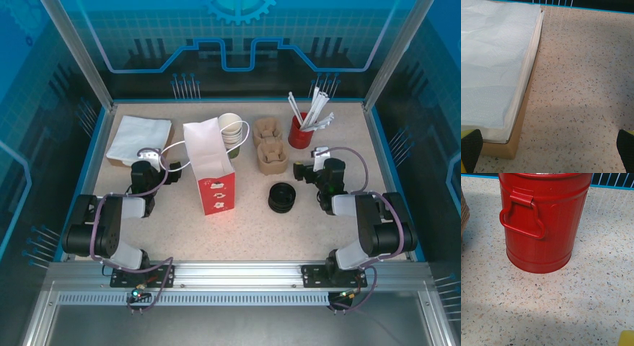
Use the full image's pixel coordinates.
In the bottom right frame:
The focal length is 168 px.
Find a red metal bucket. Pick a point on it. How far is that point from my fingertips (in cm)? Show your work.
Where the fingertips would meet: pixel (535, 339), depth ≈ 9.3 cm
Red metal bucket: pixel (542, 220), depth ≈ 14.6 cm
Forward = object depth - fingertip depth = 14.6 - 9.3 = 5.3 cm
Right of the fingertips ≈ 0.8 cm
Down from the fingertips ≈ -8.4 cm
Straight-line distance = √(forward² + right² + down²) = √(5.3² + 0.8² + (-8.4)²) = 10.0 cm
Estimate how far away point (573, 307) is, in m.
0.182
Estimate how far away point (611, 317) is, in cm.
17.5
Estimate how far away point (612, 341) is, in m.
0.160
